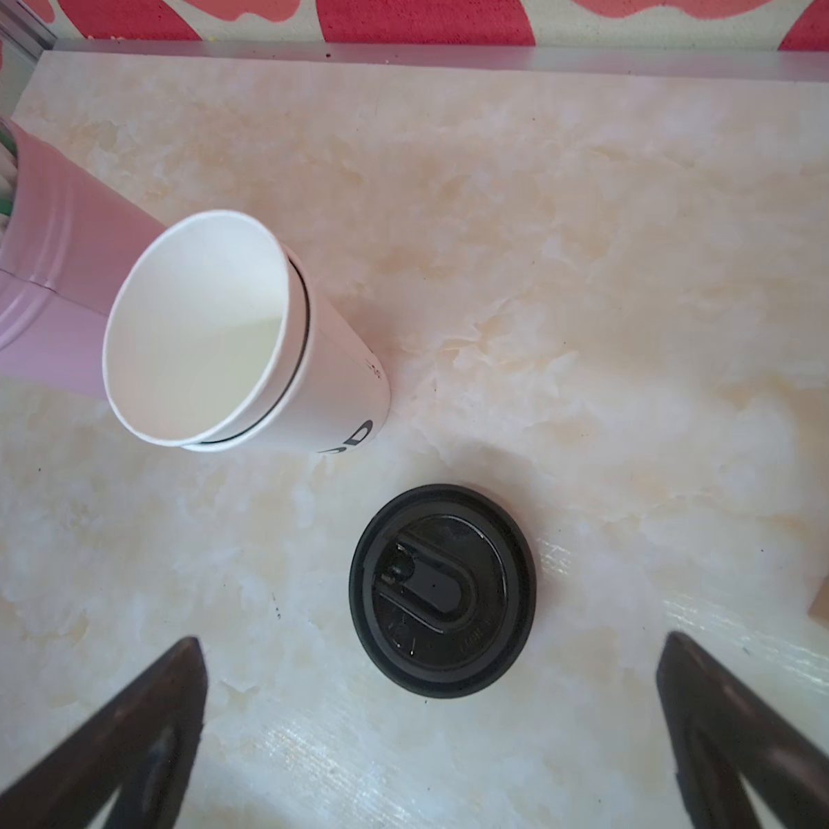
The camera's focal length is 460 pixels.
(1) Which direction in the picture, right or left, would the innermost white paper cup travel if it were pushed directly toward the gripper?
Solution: right
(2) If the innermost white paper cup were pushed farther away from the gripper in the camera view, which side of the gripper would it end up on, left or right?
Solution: left
